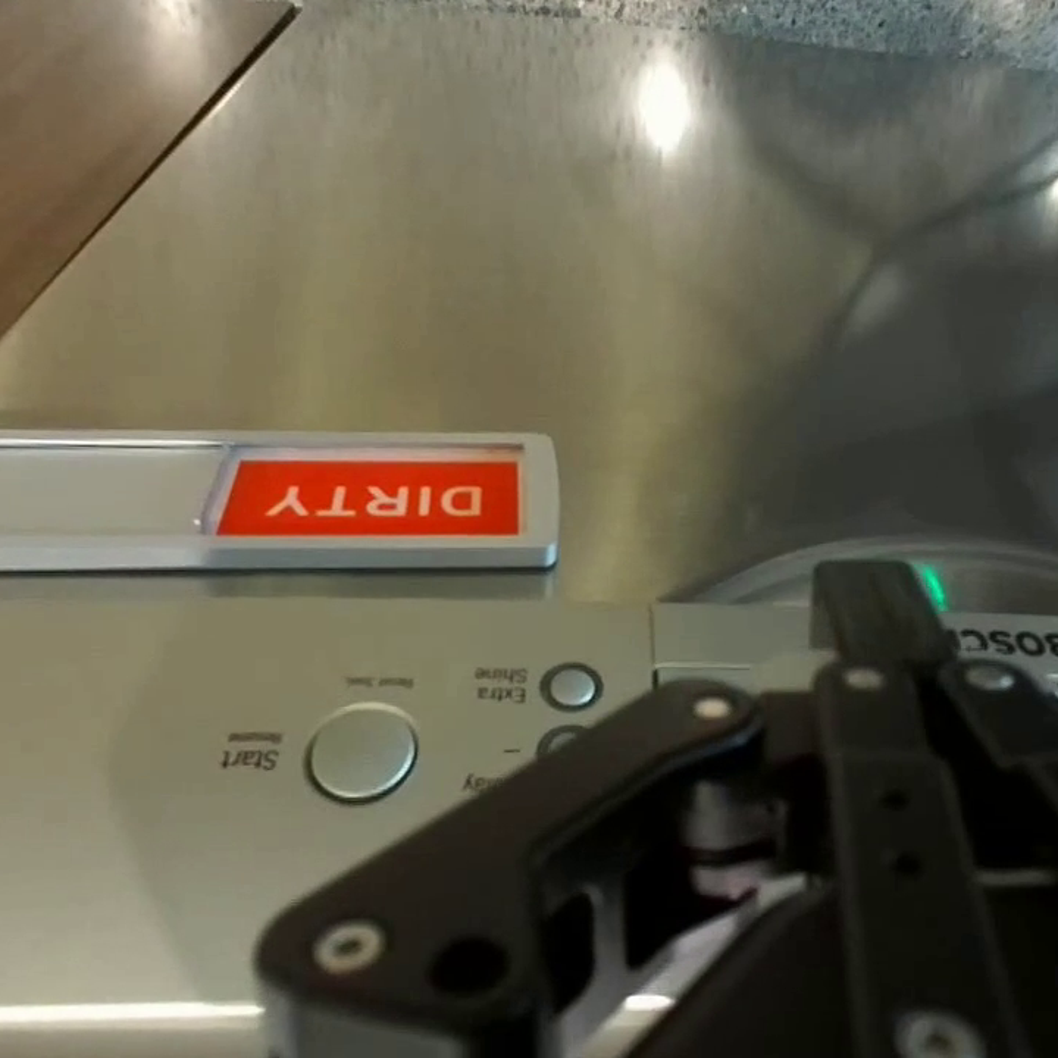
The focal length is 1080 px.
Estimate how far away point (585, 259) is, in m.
0.45
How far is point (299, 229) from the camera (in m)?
0.44
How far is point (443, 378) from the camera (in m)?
0.35
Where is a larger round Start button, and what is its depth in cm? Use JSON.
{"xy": [365, 747], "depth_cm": 21.8}
